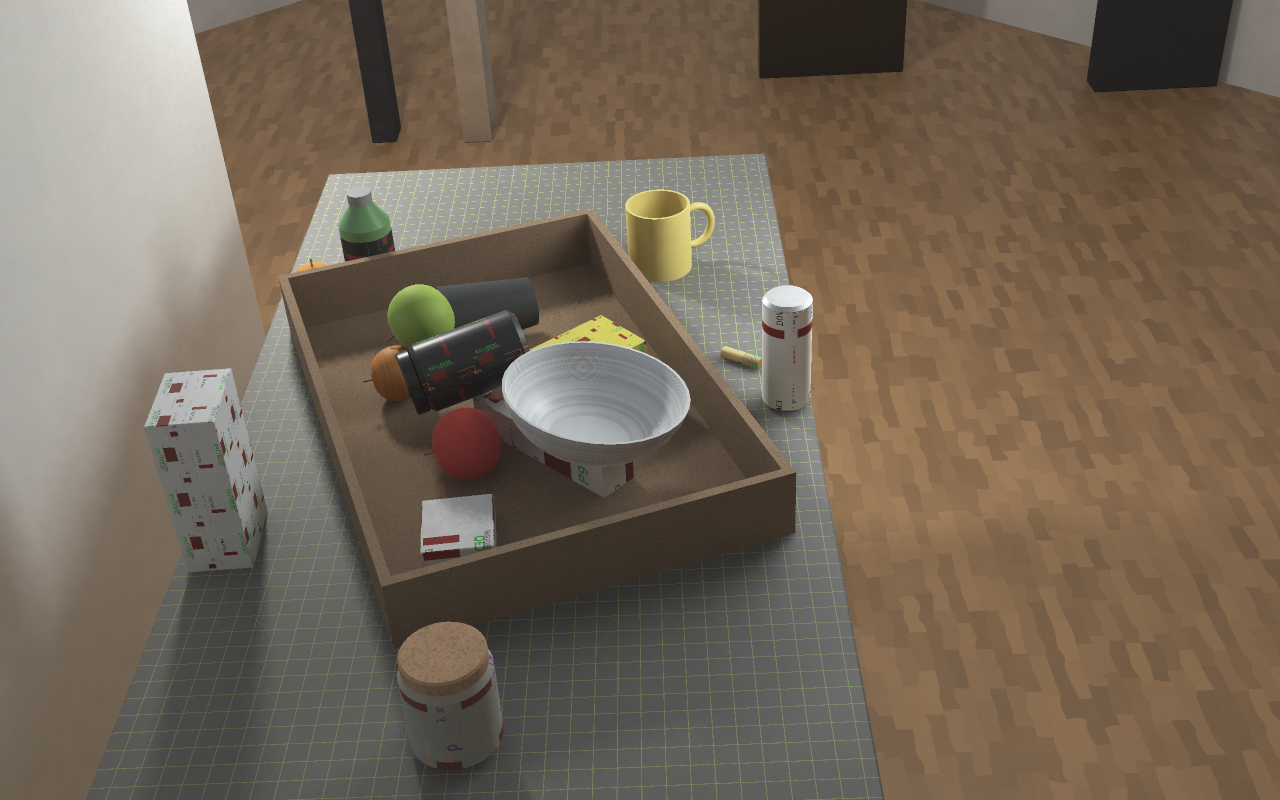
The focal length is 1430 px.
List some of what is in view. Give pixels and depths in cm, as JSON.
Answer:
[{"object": "mug", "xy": [663, 233], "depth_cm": 177.0}, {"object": "jar", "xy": [449, 695], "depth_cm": 112.4}]

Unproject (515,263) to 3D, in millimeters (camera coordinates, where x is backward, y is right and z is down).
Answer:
(-1811, -158, -173)

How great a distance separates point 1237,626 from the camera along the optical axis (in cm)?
209.7

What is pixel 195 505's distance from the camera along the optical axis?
134.5cm

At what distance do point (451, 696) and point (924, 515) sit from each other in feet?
4.471

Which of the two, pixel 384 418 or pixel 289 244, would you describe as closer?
pixel 384 418

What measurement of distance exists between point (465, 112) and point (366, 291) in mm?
1916

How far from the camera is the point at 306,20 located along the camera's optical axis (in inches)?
174.72

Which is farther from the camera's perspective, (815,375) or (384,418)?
(815,375)

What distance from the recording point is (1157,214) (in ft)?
10.303

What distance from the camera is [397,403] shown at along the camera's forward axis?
1609 mm

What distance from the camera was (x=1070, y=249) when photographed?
303.3cm

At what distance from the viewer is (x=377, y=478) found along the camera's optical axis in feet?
4.909

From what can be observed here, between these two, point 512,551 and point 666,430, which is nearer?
point 512,551

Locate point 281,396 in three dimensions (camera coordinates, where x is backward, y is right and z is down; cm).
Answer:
(-163.7, -41.1, -0.4)

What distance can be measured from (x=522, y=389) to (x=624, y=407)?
4.37 inches

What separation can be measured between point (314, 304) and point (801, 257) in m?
1.526

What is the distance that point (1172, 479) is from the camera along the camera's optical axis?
238.4 cm
